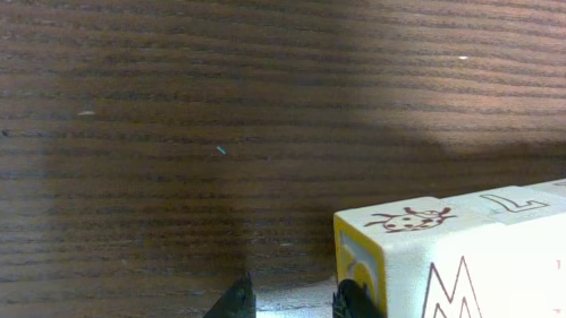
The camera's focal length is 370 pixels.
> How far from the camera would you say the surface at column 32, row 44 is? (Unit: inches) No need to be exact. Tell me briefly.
The surface at column 32, row 44 sits 3 in from the camera.
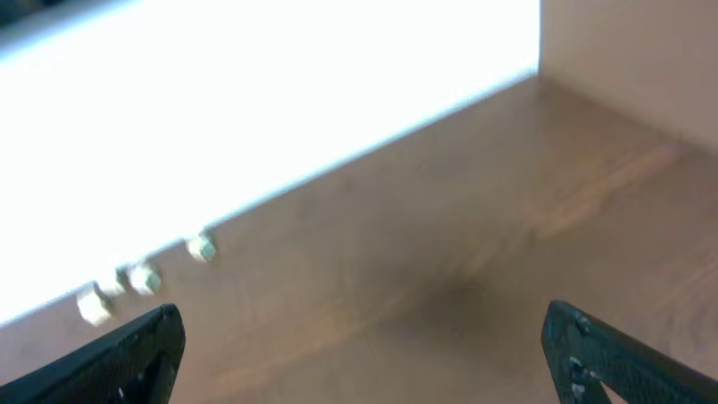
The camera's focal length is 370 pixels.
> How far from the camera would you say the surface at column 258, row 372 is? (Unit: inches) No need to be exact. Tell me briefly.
The surface at column 258, row 372 sits 18 in from the camera.
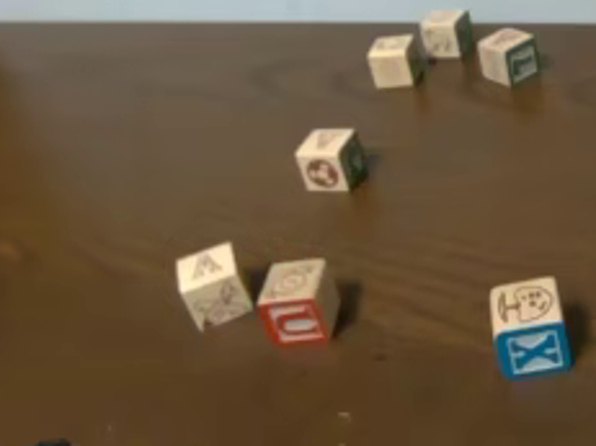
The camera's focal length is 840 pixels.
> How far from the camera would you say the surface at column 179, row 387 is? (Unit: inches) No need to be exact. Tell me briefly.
The surface at column 179, row 387 sits 17 in from the camera.
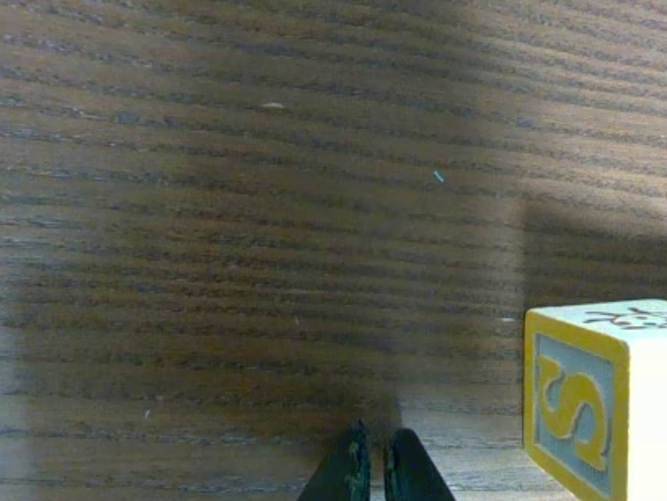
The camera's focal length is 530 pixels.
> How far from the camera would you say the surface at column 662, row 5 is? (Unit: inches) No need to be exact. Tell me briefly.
The surface at column 662, row 5 sits 4 in from the camera.
